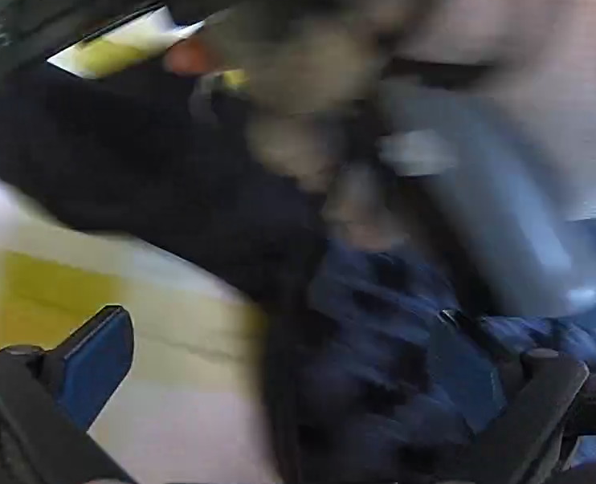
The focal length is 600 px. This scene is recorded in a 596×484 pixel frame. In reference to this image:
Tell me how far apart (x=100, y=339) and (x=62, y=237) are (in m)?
0.130

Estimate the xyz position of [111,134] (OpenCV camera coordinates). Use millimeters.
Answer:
(-90, -51, 276)

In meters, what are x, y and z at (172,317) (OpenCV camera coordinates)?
(-0.049, 0.030, 0.232)

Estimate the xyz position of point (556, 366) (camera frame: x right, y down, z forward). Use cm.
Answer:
(4.5, 2.2, 9.6)

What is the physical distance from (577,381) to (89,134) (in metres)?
0.244

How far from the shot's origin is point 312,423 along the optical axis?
8.38 inches

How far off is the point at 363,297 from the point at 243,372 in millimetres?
71

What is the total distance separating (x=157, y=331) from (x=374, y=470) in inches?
3.79

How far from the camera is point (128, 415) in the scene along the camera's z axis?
0.193 metres

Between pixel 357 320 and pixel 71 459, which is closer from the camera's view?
pixel 71 459

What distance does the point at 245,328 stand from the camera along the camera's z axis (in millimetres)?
242

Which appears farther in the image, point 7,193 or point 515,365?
point 7,193

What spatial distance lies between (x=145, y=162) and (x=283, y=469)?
155mm

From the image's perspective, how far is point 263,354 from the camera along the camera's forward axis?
23.5cm

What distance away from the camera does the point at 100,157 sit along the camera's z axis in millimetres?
268

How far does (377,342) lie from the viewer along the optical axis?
0.833 feet

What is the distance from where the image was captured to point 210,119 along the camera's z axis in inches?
11.84

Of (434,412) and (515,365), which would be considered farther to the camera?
(434,412)

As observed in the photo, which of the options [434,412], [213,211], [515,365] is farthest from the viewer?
[213,211]

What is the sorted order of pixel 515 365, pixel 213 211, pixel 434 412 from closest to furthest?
pixel 515 365, pixel 434 412, pixel 213 211

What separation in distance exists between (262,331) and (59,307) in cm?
8.1

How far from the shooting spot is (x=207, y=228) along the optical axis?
26.9cm

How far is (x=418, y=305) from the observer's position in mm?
280
